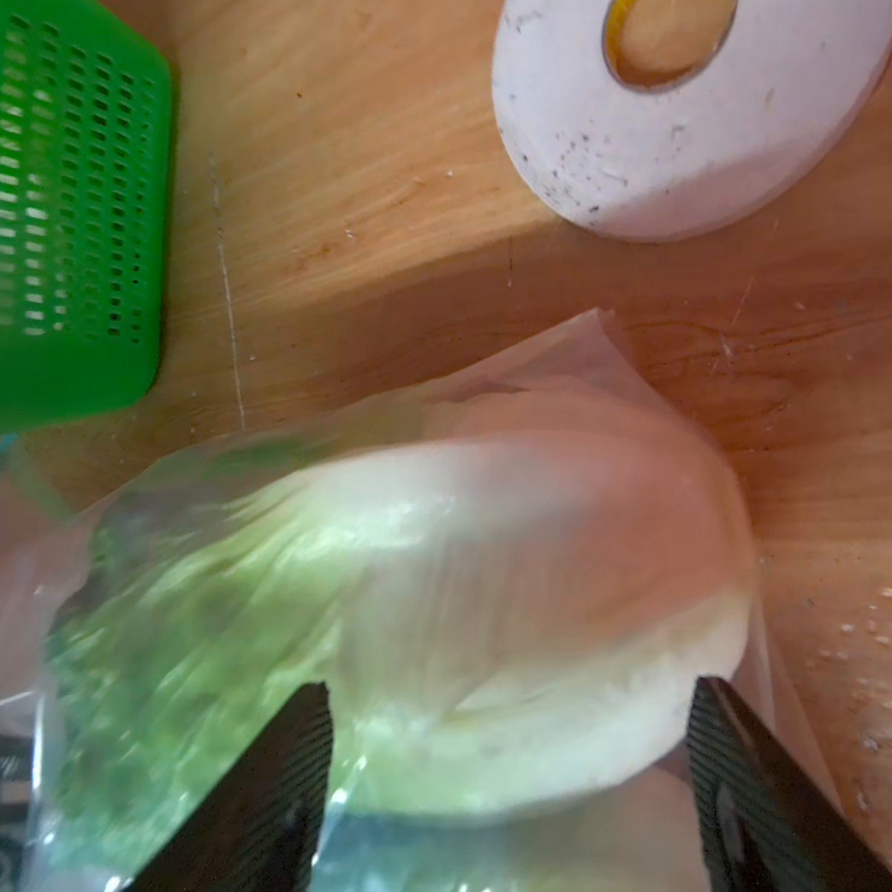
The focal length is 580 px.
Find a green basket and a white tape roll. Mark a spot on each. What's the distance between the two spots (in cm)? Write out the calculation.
Green basket: at (66, 113), depth ≈ 27.6 cm
White tape roll: at (660, 163), depth ≈ 17.3 cm
Offset across the image ≈ 26.6 cm
Depth offset = 27.6 - 17.3 = 10.3 cm
Distance = √(offset across the image² + depth offset²) = √(26.6² + 10.3²) = 28.5 cm
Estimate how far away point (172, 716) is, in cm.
13.0
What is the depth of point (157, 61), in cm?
32.4
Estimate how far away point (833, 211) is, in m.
0.16
